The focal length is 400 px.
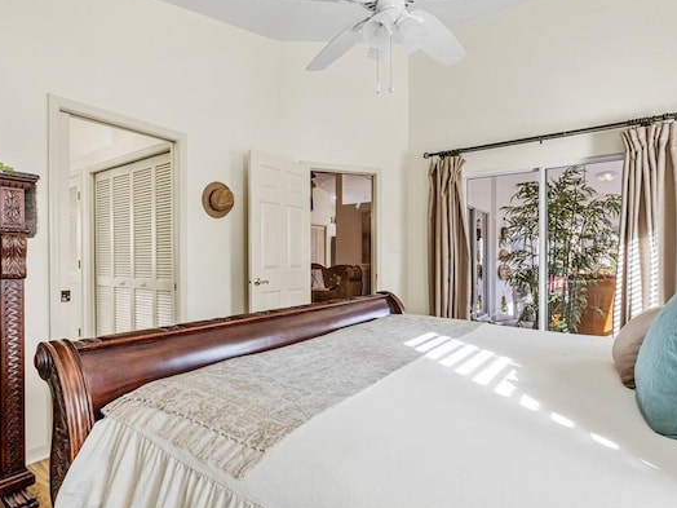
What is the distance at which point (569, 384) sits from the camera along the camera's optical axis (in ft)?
4.05

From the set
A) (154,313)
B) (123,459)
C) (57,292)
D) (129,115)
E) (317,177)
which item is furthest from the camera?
(317,177)

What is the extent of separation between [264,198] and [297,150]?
0.75 m

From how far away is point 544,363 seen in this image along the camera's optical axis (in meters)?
1.44

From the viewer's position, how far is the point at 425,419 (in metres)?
0.92

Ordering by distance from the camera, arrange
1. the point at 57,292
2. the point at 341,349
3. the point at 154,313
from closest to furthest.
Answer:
the point at 341,349 → the point at 57,292 → the point at 154,313

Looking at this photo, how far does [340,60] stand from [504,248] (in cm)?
245

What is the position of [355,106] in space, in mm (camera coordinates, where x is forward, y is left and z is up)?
(4121, -166, 1493)

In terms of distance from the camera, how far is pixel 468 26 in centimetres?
393

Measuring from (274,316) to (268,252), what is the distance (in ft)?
5.90

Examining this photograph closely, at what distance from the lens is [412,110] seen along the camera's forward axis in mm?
4264

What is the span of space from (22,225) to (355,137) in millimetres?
3109

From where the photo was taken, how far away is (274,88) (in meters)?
3.85

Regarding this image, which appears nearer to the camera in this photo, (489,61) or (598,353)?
(598,353)

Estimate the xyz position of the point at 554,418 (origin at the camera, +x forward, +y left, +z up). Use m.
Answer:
(0.96, -0.50, -0.38)

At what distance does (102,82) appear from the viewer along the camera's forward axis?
2612 mm

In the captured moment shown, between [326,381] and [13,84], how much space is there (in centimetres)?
249

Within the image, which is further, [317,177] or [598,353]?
[317,177]

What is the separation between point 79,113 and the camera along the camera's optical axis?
2.48m

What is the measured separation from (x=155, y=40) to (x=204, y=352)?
104 inches

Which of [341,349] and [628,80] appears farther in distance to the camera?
[628,80]

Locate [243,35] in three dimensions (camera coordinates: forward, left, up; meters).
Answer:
(3.56, 0.85, 1.94)

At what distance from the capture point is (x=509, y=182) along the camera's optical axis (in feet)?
12.7
